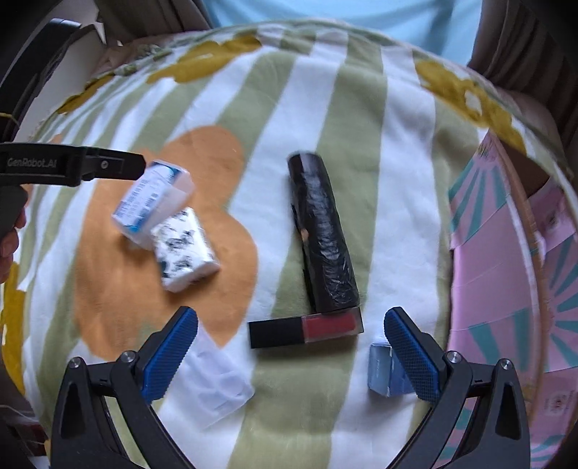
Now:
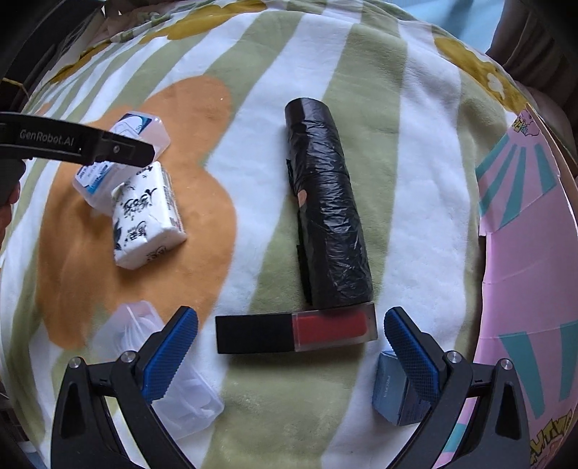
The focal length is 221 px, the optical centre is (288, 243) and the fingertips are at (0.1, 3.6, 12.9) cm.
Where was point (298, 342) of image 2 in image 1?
[307, 337]
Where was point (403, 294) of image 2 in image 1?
[384, 299]
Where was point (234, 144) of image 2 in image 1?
[248, 190]
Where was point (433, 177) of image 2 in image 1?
[407, 206]
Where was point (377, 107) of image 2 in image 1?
[361, 148]
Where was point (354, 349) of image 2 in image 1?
[349, 341]
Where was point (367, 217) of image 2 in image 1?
[353, 244]
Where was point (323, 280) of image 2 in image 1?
[322, 292]
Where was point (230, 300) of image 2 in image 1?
[256, 311]
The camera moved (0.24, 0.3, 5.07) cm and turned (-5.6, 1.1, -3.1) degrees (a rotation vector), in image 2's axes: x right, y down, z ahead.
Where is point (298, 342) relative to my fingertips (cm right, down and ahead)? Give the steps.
In image 1: (307, 337)
Lens distortion: small
Without the rotation = (307, 337) rotated by (5.6, -1.1, 3.1) degrees = (298, 313)
Shift in y = 313 − 342 = -29 px
Pixels from centre = 313 − 243 = 70 px
Depth = (focal length × move down − pixels from centre × move ahead) / shift = (221 × 0.3 − 70 × 5.07) / (-29) = (66.3 − 354.9) / (-29) = -288.6 / (-29) = 10.0 cm
Right of the camera ≈ 0.5 cm
Down from the camera ≈ 4.8 cm
Offset = (right, down, depth) − fingertips = (0.5, 4.8, 10.0) − (0.1, 3.6, 12.9) = (0.4, 1.2, -2.9) cm
Between the fingers? maybe
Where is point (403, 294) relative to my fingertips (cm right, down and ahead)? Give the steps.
In image 1: (384, 299)
Lens distortion: too large to triangulate
Depth ≈ 12.1 cm
Right of the camera ≈ 7.1 cm
Down from the camera ≈ 3.2 cm
Offset = (right, down, depth) − fingertips = (7.1, 3.2, 12.1) − (0.1, 3.6, 12.9) = (7.0, -0.4, -0.8) cm
Between the fingers? no
